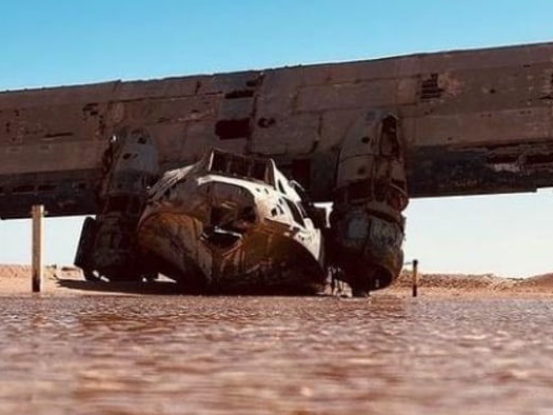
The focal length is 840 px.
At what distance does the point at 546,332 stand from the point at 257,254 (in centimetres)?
1167

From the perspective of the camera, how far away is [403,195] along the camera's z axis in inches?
734

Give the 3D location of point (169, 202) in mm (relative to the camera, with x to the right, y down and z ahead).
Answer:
(-1947, -86, 15193)

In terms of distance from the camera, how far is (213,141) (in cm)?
2277

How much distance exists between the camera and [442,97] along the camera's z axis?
71.5 ft

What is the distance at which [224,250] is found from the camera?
14759 mm

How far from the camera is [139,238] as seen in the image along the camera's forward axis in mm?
16468

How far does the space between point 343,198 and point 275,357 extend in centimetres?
1654

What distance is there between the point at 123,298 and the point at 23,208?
13.8 m

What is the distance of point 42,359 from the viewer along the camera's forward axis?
6.69 feet

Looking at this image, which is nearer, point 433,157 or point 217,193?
point 217,193

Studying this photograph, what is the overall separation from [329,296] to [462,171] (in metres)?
6.82

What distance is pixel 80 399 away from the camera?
1429mm

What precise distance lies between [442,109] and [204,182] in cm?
892

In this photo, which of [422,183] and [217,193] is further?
[422,183]

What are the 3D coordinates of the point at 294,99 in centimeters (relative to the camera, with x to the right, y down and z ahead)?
(48, -293, 2296)

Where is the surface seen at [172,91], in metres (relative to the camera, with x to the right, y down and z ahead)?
(-3.03, -3.38, 24.44)

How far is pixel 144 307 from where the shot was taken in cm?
644

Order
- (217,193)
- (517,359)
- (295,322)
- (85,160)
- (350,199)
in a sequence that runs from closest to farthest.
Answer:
(517,359) < (295,322) < (217,193) < (350,199) < (85,160)

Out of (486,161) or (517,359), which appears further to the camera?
(486,161)

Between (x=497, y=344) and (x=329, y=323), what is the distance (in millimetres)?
1404

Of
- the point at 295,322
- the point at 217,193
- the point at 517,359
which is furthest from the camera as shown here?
the point at 217,193

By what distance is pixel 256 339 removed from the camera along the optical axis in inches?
115
